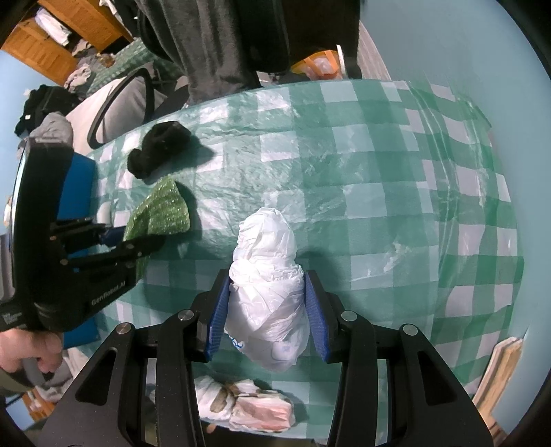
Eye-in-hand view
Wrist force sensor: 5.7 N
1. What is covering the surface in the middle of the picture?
A checked plastic tablecloth
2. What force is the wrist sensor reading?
The wrist force sensor reads 5.7 N.
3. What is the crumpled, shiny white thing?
It looks like a bundled-up white plastic bag.
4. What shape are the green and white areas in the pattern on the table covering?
They are roughly square.
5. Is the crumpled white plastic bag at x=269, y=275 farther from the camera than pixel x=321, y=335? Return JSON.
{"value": true}
